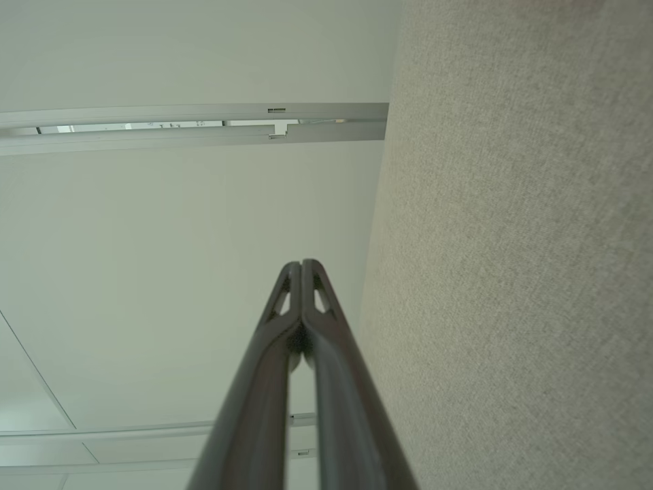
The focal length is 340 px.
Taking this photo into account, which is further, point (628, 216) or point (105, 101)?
point (105, 101)

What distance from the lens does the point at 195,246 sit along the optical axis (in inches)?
30.48

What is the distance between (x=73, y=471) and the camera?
113.3cm

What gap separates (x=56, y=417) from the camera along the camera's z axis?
98.4 cm

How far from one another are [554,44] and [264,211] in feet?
2.15

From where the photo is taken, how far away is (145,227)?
724 mm

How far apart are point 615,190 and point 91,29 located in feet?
2.43

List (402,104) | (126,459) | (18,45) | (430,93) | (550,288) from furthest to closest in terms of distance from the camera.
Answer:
(126,459)
(18,45)
(402,104)
(430,93)
(550,288)

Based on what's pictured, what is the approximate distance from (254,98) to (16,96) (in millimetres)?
449

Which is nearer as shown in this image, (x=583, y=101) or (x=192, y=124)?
(x=583, y=101)

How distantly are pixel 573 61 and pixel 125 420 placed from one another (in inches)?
54.20

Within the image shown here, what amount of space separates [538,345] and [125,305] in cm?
90.3

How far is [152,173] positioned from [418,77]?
580 millimetres

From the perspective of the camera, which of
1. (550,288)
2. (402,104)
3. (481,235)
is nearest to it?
(550,288)

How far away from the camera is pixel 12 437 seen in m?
0.99

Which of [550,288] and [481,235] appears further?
[481,235]

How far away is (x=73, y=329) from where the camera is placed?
32.69 inches

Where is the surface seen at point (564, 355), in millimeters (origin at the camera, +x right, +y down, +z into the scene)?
(108, 50, 161)

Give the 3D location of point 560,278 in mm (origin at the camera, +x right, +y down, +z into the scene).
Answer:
(106, 15, 161)

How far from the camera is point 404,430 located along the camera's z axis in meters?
0.35

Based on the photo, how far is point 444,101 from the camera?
0.25 m

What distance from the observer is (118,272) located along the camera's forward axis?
30.26 inches

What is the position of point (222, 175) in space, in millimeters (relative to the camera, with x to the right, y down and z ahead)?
(-222, -148, 702)
